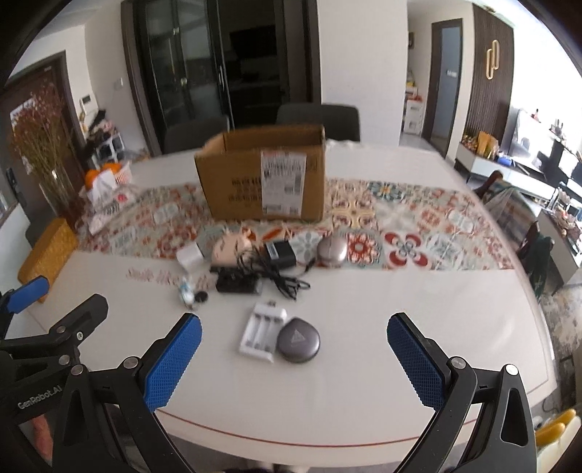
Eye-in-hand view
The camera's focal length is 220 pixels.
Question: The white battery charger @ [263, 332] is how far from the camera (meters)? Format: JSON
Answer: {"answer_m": 0.288}

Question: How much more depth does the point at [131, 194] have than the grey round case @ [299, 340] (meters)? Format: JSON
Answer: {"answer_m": 0.292}

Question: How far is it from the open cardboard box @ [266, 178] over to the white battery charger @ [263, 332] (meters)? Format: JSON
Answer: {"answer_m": 0.252}

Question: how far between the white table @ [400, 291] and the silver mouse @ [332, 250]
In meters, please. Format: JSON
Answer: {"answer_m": 0.129}

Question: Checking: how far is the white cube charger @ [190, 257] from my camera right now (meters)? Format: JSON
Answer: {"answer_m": 0.357}

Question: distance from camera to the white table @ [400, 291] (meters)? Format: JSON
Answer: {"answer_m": 0.321}

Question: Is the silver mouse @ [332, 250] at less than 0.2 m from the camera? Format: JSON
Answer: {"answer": false}

